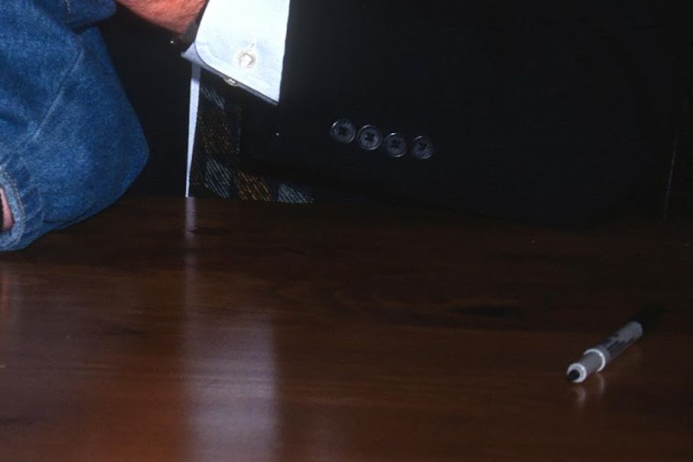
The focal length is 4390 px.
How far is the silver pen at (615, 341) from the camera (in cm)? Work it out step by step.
Edge pixels: (567, 381), (660, 308)
Real size parallel to the image plane: about 5.1 cm
Size in pixels = sqrt((660 - 567)^2 + (381 - 308)^2) = 118 px
Distance = focal length * real size / size in pixels = 4390 * 5.1 / 118 = 189.7 cm
